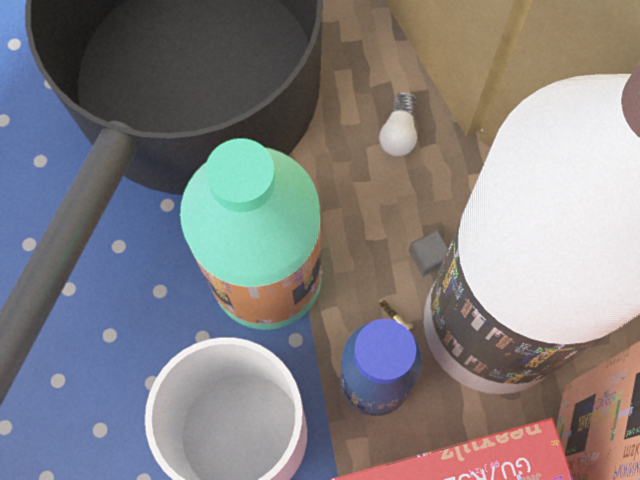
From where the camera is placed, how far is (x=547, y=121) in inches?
11.86

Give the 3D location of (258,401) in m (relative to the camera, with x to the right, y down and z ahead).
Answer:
(-0.037, 0.096, 0.528)

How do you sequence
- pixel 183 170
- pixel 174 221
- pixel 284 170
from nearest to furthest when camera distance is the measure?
1. pixel 284 170
2. pixel 183 170
3. pixel 174 221

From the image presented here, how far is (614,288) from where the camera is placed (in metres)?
0.305

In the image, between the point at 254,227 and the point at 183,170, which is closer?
the point at 254,227

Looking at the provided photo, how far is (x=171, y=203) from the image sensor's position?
0.571m

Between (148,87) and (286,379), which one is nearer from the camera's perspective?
(286,379)

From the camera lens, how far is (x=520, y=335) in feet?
1.266

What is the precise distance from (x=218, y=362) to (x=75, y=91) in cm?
21.8

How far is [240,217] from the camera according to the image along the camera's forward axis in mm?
405

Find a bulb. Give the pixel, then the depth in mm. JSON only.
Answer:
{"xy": [400, 126], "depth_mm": 558}

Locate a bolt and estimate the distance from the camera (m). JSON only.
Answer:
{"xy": [395, 315], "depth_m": 0.538}

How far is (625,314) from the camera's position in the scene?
33.4 cm

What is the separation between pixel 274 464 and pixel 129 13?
12.51 inches

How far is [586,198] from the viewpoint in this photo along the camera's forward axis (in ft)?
0.935

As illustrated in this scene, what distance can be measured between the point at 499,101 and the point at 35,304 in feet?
0.933

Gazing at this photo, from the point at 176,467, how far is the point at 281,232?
5.32 inches

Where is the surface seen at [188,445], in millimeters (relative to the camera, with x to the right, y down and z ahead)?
(-77, 121, 521)

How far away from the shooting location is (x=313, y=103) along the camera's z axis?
567 millimetres
